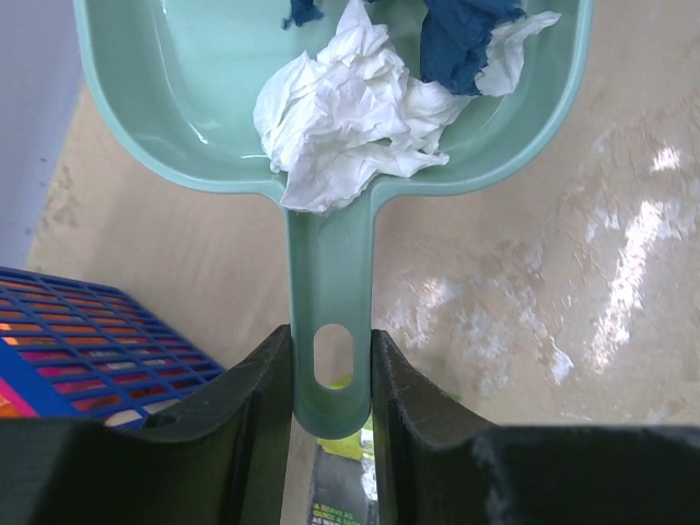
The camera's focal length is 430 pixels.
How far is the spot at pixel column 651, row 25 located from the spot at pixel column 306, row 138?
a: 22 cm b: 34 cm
b: 34 cm
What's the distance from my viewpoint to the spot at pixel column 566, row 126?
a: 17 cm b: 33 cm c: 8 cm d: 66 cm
b: 33 cm
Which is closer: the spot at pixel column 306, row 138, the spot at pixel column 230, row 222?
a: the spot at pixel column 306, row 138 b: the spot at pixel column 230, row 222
a: the spot at pixel column 306, row 138
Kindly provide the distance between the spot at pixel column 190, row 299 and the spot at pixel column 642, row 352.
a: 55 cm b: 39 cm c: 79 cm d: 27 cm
b: 39 cm
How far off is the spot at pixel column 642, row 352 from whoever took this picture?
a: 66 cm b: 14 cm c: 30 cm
c: 30 cm
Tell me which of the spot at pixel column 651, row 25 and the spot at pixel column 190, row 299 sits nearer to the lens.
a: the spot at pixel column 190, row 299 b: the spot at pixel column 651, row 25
b: the spot at pixel column 651, row 25
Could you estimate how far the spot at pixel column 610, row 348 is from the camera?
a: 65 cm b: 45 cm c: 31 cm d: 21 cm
c: 31 cm
